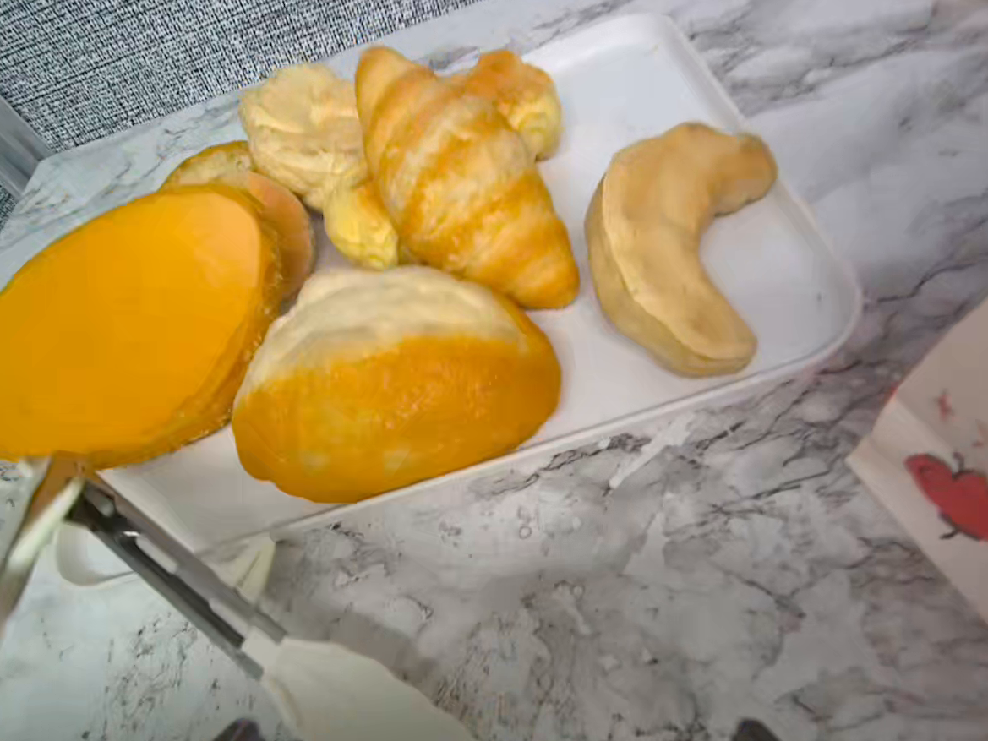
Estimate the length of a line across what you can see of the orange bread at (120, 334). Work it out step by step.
Physical size ≈ 11.2 cm
Edges: (74, 230), (172, 448)
Apparent size = √((172 − 74)² + (448 − 230)²) = 239 px
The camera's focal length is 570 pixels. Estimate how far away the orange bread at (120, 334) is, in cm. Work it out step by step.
Depth = focal length × physical size ÷ apparent size = 570 × 11.2 ÷ 239 = 26.7 cm
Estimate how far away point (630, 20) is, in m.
0.345
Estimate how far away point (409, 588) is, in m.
0.224
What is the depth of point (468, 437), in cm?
21.7
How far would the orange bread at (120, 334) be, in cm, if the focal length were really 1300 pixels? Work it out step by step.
Depth = focal length × physical size ÷ apparent size = 1300 × 11.2 ÷ 239 = 60.9 cm
